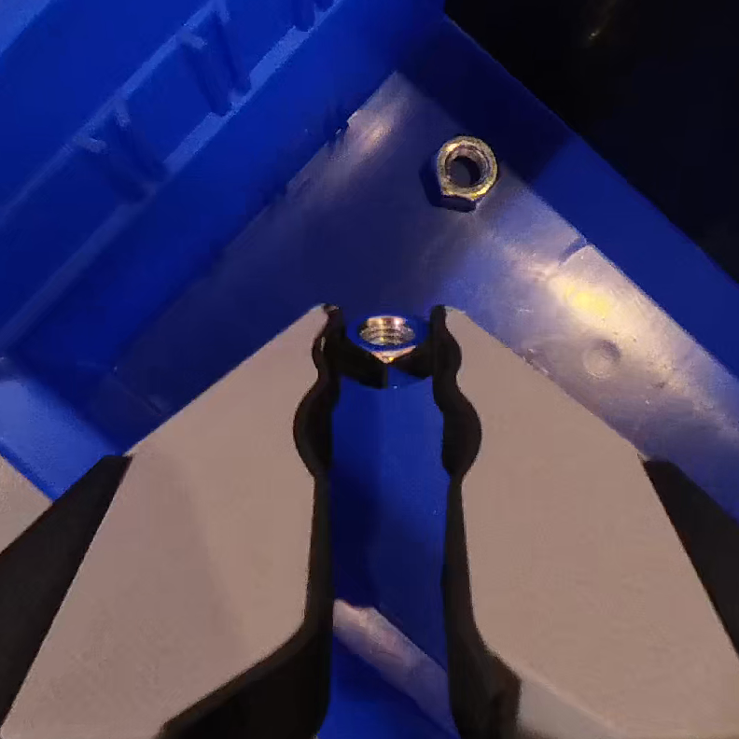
Pick the nearer of the spot at pixel column 467, row 79 and the blue bin seen at column 174, row 35.
Options: the blue bin seen at column 174, row 35 | the spot at pixel column 467, row 79
Answer: the blue bin seen at column 174, row 35
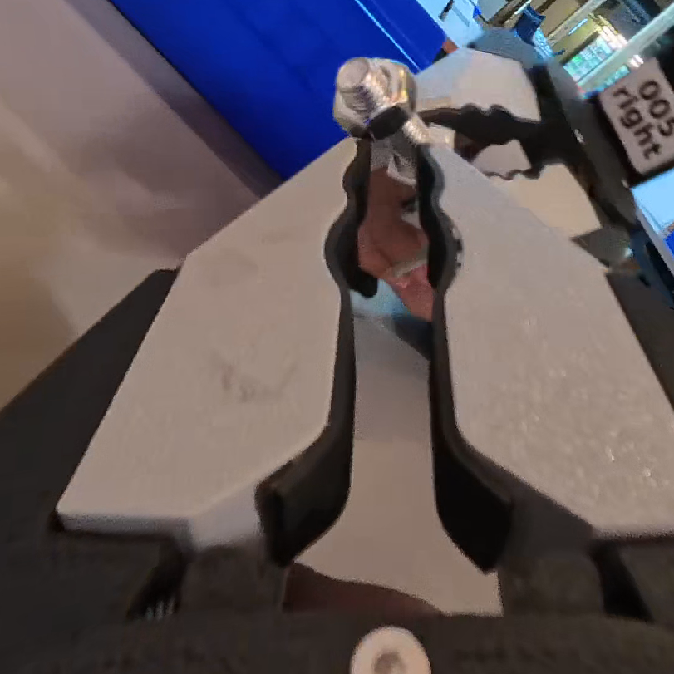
Pick the nearer of the spot at pixel column 80, row 425 and the silver bolt seen at column 376, row 99.
Options: the silver bolt seen at column 376, row 99 | the spot at pixel column 80, row 425
Answer: the spot at pixel column 80, row 425
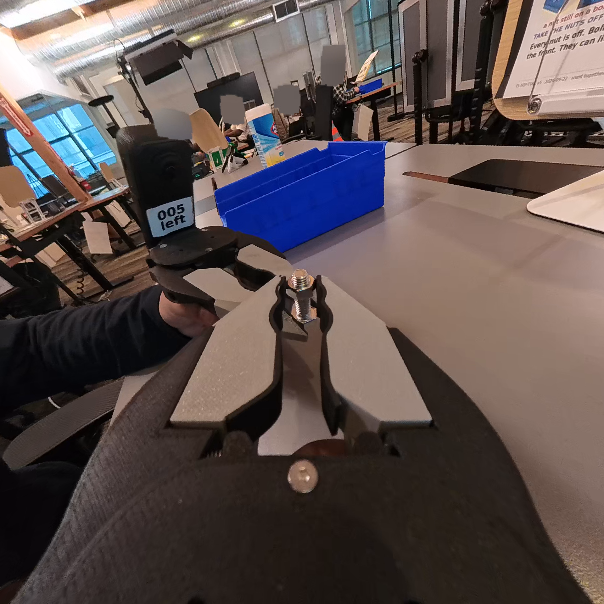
Pick the nearer of the bolt seen at column 302, row 306 and the spot at pixel column 463, row 276.
Options: the spot at pixel column 463, row 276 | the bolt seen at column 302, row 306
Answer: the bolt seen at column 302, row 306
